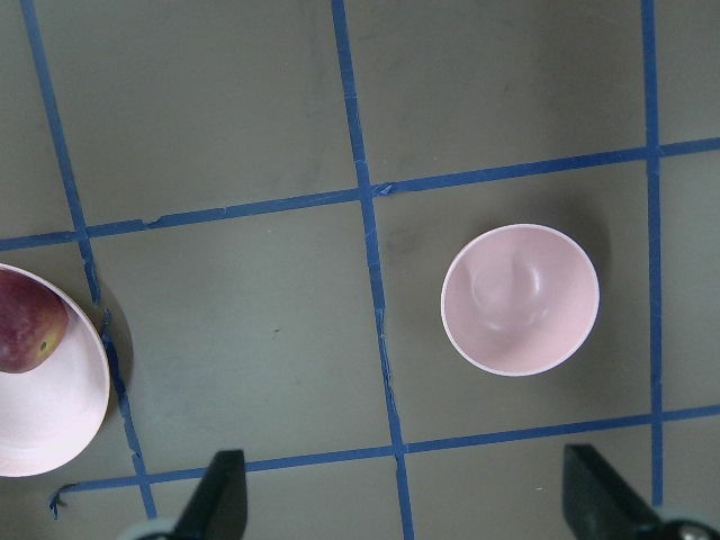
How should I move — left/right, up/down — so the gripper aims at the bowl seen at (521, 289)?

right: 12.0 cm, up: 1.3 cm

